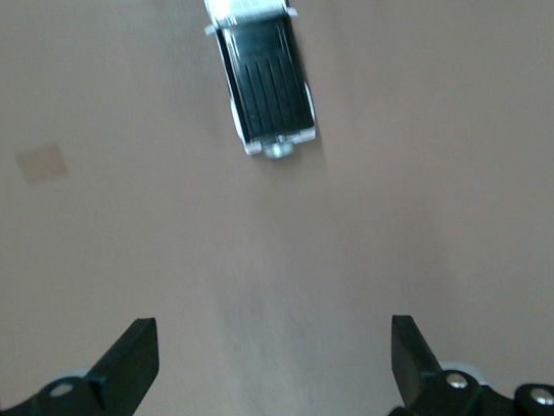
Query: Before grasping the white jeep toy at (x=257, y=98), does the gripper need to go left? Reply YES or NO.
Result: YES
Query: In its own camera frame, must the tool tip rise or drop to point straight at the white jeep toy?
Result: Up
